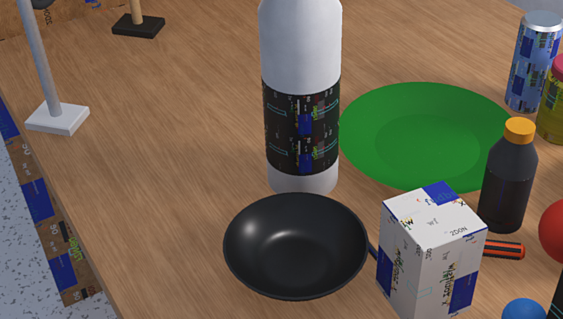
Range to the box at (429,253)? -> I'd estimate 62.5 cm.
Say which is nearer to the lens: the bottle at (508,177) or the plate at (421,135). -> I'd say the bottle.
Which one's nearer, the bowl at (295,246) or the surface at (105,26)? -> The bowl at (295,246) is nearer the lens.
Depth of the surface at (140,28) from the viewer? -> Maybe 115.3 cm.
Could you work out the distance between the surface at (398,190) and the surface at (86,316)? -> Close to 95.4 cm.
